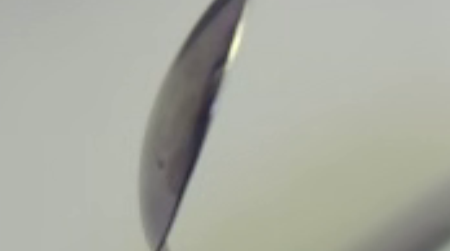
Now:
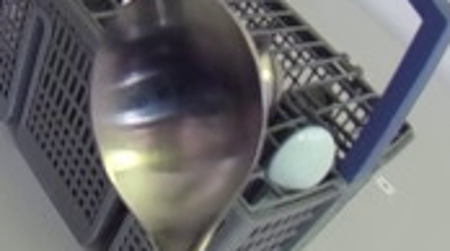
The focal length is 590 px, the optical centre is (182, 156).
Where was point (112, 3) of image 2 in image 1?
out of view
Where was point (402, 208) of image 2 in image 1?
out of view
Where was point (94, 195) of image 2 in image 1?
out of view
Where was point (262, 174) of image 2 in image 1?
out of view
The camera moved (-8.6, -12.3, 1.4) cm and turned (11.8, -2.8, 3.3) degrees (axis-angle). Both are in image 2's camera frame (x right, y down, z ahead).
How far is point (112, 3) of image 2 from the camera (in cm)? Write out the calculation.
Same point in image 1: out of view, so can't triangulate
Depth ≈ 28.0 cm
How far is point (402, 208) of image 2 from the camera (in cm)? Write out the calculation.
Same point in image 1: out of view, so can't triangulate
Depth ≈ 46.8 cm
